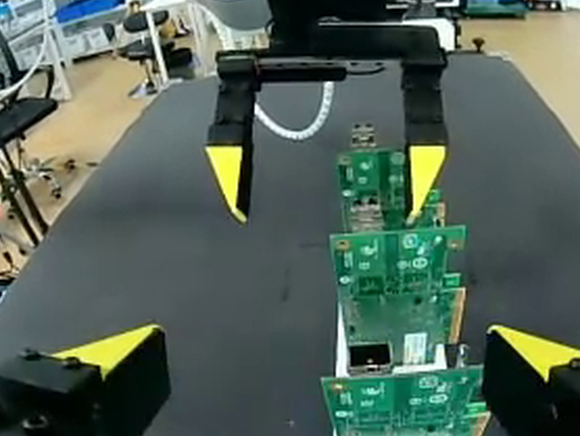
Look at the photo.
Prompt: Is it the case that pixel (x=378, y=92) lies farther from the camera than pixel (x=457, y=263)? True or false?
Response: true

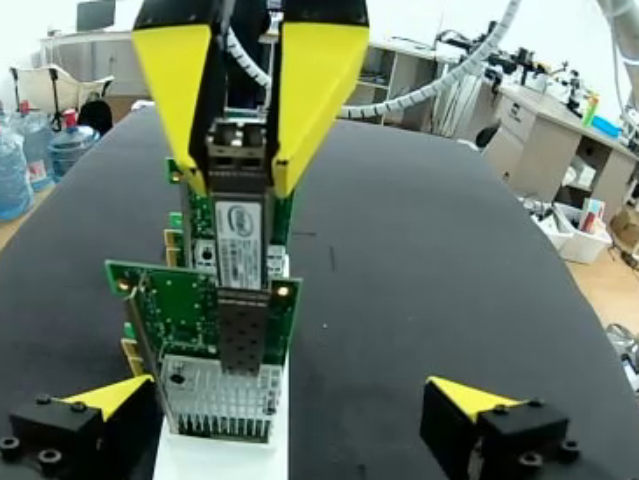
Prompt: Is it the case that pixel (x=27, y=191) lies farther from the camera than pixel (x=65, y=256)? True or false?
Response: true

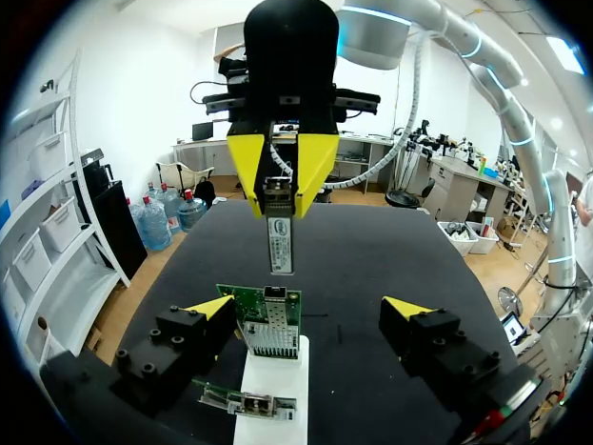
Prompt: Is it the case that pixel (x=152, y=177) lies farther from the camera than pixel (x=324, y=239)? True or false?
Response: true

